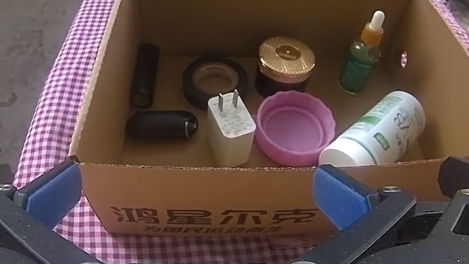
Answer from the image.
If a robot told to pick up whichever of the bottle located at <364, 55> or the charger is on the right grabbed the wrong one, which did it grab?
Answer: the charger
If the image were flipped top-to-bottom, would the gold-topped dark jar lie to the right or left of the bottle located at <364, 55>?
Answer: left
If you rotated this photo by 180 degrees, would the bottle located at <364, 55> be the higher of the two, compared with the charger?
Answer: no
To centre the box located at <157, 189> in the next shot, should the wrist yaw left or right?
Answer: left
